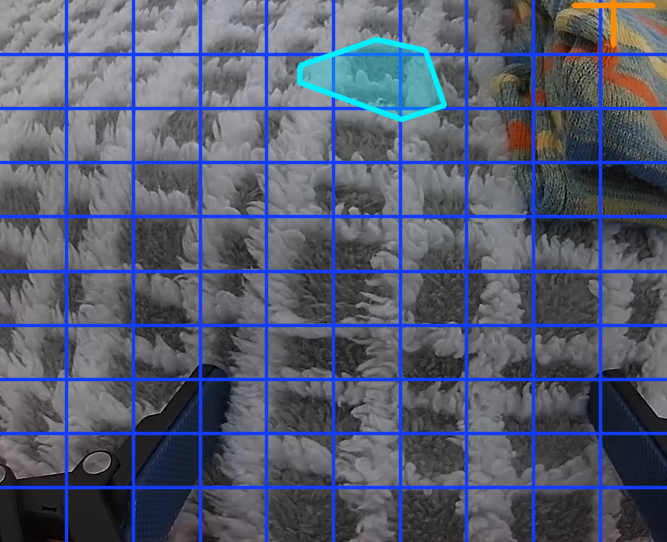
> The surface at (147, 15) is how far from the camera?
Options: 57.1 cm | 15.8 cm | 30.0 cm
15.8 cm
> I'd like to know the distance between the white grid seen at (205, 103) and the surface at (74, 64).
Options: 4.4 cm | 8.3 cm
8.3 cm
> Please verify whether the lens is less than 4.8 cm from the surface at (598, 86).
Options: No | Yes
No
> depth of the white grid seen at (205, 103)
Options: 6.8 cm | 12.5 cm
12.5 cm
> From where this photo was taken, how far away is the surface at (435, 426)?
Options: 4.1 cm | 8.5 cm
8.5 cm
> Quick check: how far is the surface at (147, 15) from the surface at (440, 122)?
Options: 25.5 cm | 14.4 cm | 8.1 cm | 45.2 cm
14.4 cm
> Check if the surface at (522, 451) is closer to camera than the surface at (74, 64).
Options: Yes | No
Yes
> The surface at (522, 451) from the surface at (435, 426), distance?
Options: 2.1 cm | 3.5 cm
2.1 cm
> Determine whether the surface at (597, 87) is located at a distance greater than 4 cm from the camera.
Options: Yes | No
Yes
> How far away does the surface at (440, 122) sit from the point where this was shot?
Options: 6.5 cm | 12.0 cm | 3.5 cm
12.0 cm
